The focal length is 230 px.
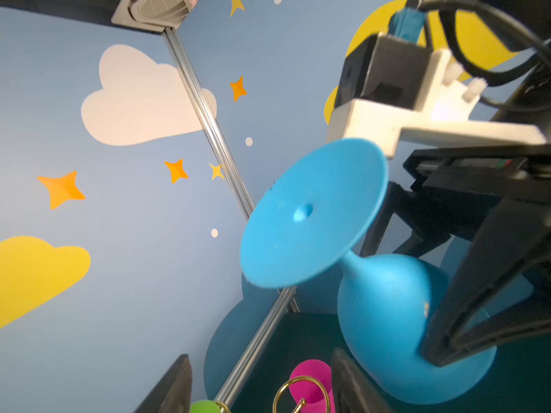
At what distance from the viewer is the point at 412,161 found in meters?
0.187

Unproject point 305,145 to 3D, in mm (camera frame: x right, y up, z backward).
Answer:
(75, 145, -638)

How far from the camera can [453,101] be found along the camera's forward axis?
0.423ft

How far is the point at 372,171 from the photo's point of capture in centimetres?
8.5

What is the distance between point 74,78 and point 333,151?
0.588 m

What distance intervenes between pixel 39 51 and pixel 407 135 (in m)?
0.621

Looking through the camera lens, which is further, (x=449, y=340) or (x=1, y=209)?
(x=1, y=209)

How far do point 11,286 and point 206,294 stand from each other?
36.9 centimetres

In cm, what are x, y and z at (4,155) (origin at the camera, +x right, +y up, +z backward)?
(-43.0, 7.7, -34.7)

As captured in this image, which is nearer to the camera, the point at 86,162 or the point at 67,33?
the point at 86,162

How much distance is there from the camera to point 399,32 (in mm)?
118

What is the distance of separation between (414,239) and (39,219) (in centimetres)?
53.3

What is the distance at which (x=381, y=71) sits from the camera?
111 millimetres

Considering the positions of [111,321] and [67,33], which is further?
[67,33]

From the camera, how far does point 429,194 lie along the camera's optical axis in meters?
0.168

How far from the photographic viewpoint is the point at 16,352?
29.9 cm

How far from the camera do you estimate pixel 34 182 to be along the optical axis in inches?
14.44
